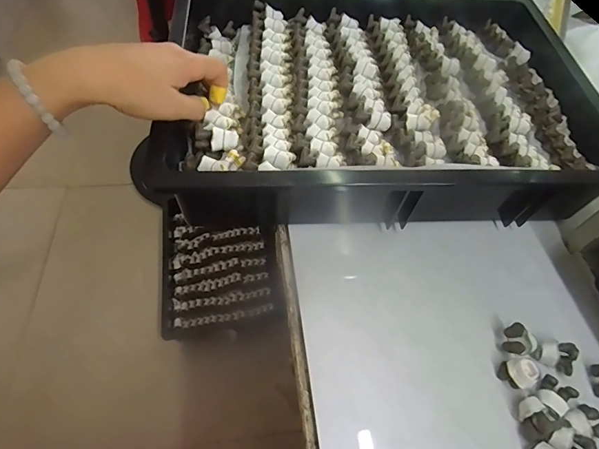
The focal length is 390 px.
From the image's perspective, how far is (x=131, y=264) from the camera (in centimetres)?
117.5

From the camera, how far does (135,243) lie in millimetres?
1198

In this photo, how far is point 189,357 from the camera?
106.0 cm

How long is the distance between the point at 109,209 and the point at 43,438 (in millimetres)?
621

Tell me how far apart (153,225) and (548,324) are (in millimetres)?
1103

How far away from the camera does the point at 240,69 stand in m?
0.44

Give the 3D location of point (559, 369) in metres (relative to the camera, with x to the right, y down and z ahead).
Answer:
(0.221, 0.123, 0.337)

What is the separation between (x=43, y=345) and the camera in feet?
3.40

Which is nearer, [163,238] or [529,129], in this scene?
[529,129]

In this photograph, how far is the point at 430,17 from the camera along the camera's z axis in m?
0.53

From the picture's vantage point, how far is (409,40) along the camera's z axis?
493 mm

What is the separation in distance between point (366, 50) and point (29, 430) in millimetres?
1083

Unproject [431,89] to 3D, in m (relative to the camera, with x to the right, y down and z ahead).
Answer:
(0.148, -0.152, 0.434)

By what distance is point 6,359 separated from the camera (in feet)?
3.30

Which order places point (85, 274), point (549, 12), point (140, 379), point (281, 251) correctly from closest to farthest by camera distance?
point (281, 251), point (549, 12), point (140, 379), point (85, 274)

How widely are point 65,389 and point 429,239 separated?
997 millimetres

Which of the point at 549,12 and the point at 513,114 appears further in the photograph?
the point at 549,12

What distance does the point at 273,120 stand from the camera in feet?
1.26

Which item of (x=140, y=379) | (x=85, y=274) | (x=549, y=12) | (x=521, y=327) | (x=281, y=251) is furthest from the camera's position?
(x=85, y=274)

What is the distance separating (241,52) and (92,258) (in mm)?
928

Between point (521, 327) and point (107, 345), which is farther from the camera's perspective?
point (107, 345)

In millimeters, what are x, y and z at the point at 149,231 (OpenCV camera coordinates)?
(-459, 21, 1217)

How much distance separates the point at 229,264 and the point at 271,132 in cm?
89.5
